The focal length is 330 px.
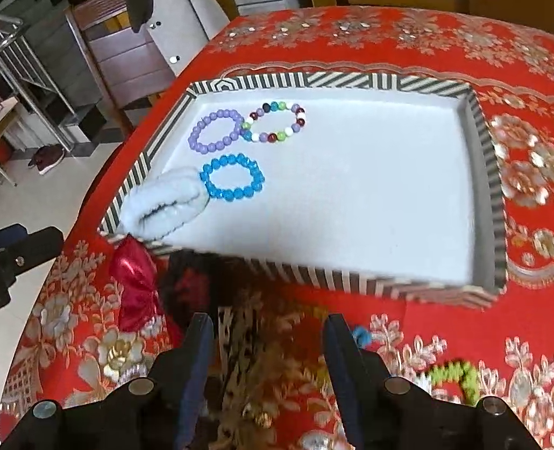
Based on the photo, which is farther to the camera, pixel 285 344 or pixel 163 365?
pixel 285 344

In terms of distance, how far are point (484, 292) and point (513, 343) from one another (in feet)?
0.187

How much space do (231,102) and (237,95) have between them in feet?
0.044

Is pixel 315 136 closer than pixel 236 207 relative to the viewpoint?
No

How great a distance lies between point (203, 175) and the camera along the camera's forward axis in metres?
0.325

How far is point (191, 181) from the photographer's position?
284mm

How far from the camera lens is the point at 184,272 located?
234mm

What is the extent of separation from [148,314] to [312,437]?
159 millimetres

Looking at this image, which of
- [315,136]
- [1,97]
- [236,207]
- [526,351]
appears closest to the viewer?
[526,351]

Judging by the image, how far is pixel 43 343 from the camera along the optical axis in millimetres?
260

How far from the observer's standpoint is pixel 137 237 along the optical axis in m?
0.271

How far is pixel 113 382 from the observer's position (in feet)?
0.741

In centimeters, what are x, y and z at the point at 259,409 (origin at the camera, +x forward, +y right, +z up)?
(19.3, -1.0, -12.0)

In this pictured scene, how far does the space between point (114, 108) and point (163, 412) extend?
1125mm

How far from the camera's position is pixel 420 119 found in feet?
1.017

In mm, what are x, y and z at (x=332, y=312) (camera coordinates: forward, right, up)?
(226, 40, -61)

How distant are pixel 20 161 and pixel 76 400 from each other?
111.94 inches

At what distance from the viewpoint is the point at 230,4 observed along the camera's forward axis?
0.993 m

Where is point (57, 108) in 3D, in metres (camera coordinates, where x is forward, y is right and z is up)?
(1.814, -1.492, 0.819)

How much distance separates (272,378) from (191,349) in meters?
0.135

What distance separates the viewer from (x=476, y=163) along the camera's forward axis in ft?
0.850

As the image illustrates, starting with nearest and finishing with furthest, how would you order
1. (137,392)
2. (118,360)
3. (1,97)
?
(137,392) < (118,360) < (1,97)
